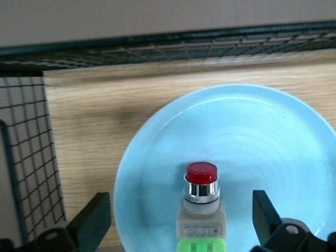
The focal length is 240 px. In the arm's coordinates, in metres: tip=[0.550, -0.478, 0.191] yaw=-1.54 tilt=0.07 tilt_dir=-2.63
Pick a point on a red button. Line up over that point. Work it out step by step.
Red button: at (201, 202)
Spot straight below the gripper: (184, 181)
Gap right in the image: about 0.014 m
Gap up in the image: about -0.012 m
Image right, in the arm's axes = (cos(yaw), sin(yaw)) = (cos(-1.54), sin(-1.54)) = (0.031, -1.000)
Image up, in the arm's axes = (-sin(yaw), cos(yaw)) = (1.000, 0.031)
Move = gap right * image right + gap up * image up = 0.014 * (0.031, -1.000) + (-0.012) * (1.000, 0.031) = (-0.012, -0.014) m
New position = tip + move = (0.550, -0.478) + (-0.012, -0.014) = (0.538, -0.492) m
Length of the move = sqrt((-0.012)^2 + (-0.014)^2) = 0.018 m
Lined up before the move (within 0.02 m)? 0.018 < 0.02, so yes
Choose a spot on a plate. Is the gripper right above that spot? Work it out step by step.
Plate: at (277, 140)
Spot straight below the gripper: (184, 181)
Gap right in the image: about 0.082 m
Gap up in the image: about 0.023 m
Image right, in the arm's axes = (cos(yaw), sin(yaw)) = (cos(-1.54), sin(-1.54)) = (0.031, -1.000)
Image up, in the arm's axes = (-sin(yaw), cos(yaw)) = (1.000, 0.031)
Move = gap right * image right + gap up * image up = 0.082 * (0.031, -1.000) + 0.023 * (1.000, 0.031) = (0.026, -0.081) m
New position = tip + move = (0.550, -0.478) + (0.026, -0.081) = (0.576, -0.559) m
Length of the move = sqrt(0.026^2 + (-0.081)^2) = 0.085 m
Lined up (within 0.02 m)? 0.085 >= 0.02, so no
